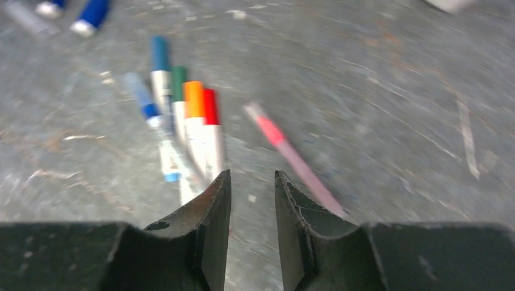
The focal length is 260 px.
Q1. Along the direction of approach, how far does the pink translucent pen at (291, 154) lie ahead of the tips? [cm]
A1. approx. 4.9 cm

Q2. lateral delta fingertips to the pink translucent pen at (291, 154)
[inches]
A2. right by 1.2 in

